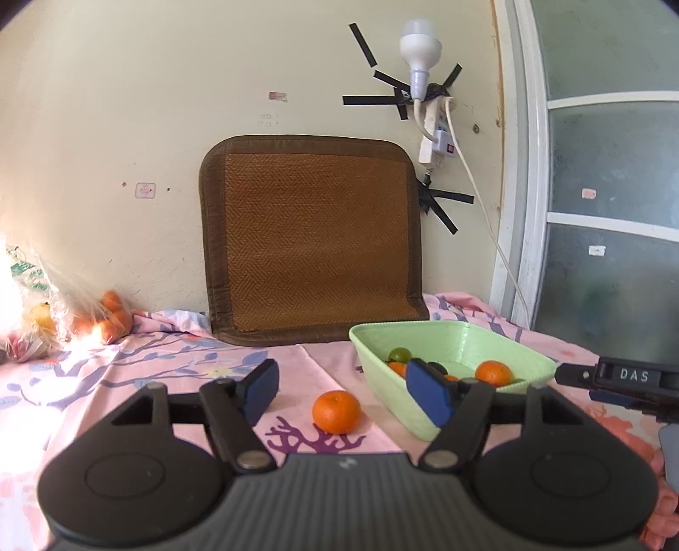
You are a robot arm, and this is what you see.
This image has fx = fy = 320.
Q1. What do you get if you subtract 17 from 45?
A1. Subtracting 17 from 45 gives 28.

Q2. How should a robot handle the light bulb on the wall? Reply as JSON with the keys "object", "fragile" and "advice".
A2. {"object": "light bulb", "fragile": true, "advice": "Avoid bumping it or pulling its cord, and switch off the power before touching it."}

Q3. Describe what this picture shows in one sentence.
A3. An open black gripper faces a pink patterned cloth with fruit, a pale green container and a brown woven panel leaning against a wall, with a light bulb mounted above.

Q4. Quick check: how far is the loose orange at (336, 412) from the brown woven mat at (314, 237)?
A4. around 32.9 centimeters

Q5. Depth estimate for the light green basket at (463, 339), please.
A5. around 36.4 centimeters

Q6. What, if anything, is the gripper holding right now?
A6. Nothing; it is open and empty.

